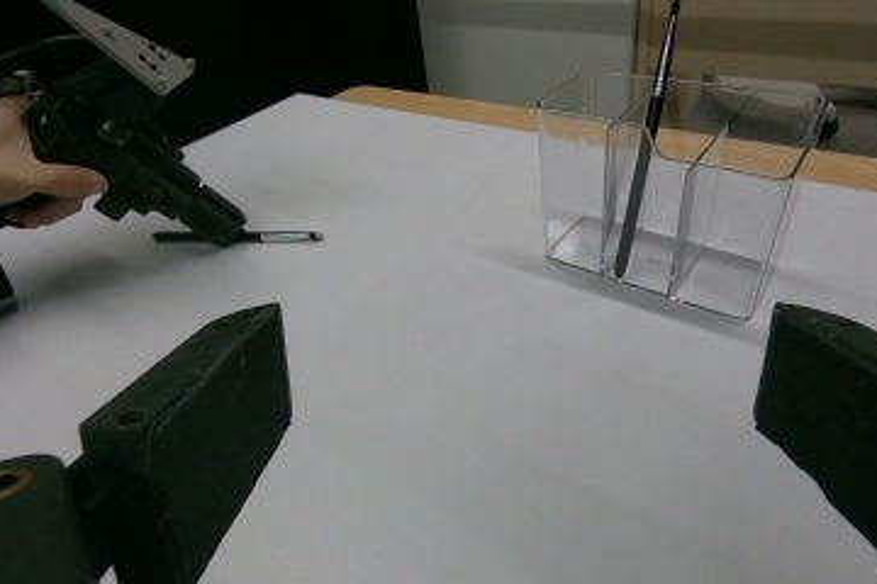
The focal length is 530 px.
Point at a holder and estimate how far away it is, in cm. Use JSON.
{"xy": [732, 144], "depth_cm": 28.6}
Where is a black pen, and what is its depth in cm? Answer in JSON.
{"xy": [632, 210], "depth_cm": 28.0}
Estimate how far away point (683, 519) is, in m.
0.204
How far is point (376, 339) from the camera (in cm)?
30.4
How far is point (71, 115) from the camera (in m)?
0.315
